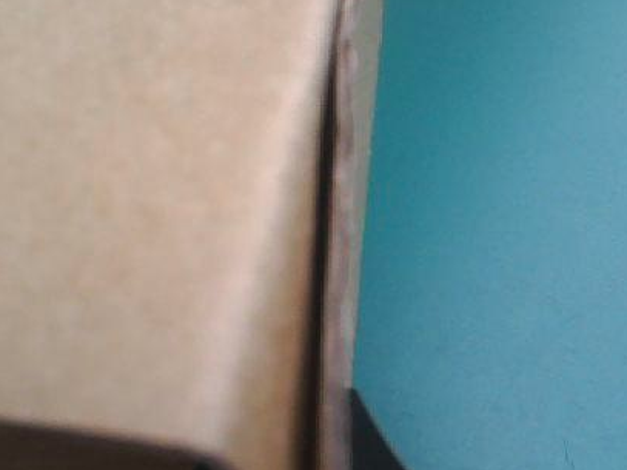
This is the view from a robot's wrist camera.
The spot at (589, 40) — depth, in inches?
11.6

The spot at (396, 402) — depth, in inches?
9.3

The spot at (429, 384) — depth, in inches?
9.4

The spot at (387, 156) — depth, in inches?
11.0

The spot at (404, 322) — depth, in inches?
9.8

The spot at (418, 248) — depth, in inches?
10.3

